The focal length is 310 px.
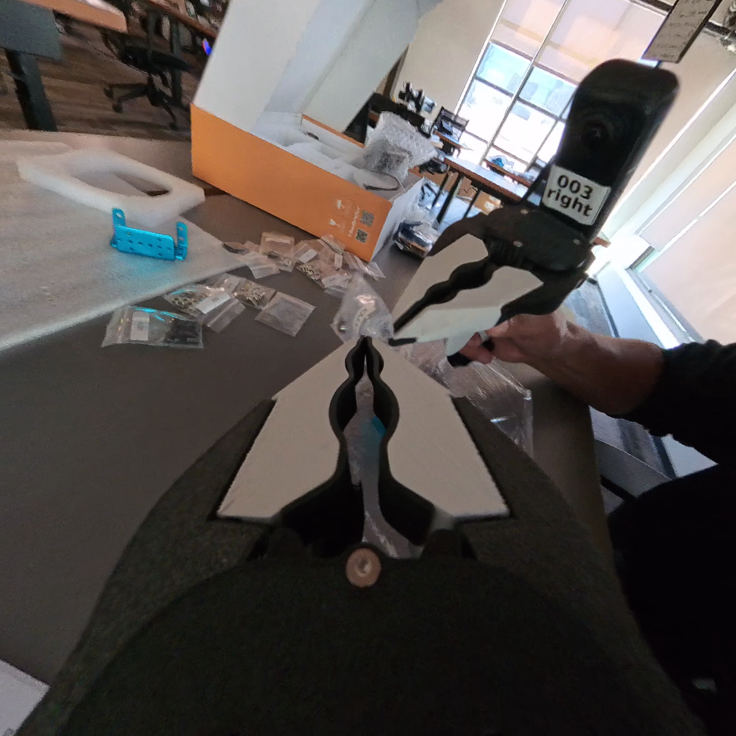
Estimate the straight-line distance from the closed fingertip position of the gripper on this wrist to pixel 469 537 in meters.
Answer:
0.106

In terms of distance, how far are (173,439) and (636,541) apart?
45.7 centimetres

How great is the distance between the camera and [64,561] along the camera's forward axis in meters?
0.135

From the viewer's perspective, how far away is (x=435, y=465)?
2.93 inches

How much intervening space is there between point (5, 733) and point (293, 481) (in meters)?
0.145

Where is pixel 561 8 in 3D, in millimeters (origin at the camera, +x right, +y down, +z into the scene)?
(2643, -4926, 4228)

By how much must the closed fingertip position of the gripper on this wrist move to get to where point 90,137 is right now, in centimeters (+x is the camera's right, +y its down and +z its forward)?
(-37.7, -29.9, 26.7)

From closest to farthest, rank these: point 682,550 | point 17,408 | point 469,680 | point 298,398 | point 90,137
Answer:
point 469,680 < point 298,398 < point 17,408 < point 682,550 < point 90,137

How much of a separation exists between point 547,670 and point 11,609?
19.0 cm

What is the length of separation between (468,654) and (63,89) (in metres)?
4.084

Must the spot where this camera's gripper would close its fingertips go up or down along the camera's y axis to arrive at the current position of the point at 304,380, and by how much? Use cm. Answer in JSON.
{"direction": "down", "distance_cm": 1.9}

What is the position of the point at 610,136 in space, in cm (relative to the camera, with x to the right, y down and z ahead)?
(12.9, -12.3, 16.4)

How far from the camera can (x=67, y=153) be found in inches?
13.12

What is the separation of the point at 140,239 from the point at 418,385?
0.299 meters

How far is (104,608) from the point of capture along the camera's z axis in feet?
0.164

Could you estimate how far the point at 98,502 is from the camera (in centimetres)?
15.3

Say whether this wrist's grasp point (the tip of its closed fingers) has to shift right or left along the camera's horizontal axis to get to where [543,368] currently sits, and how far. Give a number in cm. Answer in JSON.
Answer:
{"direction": "right", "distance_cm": 19.8}

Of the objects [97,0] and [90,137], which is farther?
[97,0]

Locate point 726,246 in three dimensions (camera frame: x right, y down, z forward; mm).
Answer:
(3053, -1034, 2632)

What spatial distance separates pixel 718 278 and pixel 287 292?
3.723m

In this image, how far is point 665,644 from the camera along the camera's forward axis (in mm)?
251

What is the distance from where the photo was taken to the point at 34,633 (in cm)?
11.9

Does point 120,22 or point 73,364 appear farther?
point 120,22

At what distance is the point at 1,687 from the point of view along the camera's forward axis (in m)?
0.108

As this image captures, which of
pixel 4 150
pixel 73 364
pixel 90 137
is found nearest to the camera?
pixel 73 364

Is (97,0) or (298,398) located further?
(97,0)

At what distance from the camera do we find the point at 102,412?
0.183 metres
